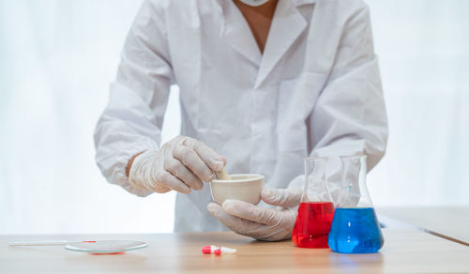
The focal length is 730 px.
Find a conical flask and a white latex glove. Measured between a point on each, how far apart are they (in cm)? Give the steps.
Conical flask: at (355, 212), depth ≈ 105.1 cm
White latex glove: at (175, 166), depth ≈ 126.2 cm
Difference across the image ≈ 28.0 cm
Depth difference = 126.2 - 105.1 = 21.1 cm
Straight-line distance = √(difference across the image² + depth difference²) = √(28.0² + 21.1²) = 35.1 cm
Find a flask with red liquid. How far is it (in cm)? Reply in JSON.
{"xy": [313, 207], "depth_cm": 110.5}
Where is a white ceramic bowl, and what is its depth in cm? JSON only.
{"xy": [238, 189], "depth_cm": 116.6}
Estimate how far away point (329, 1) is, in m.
1.582
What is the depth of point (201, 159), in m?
1.236
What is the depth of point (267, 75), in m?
1.579
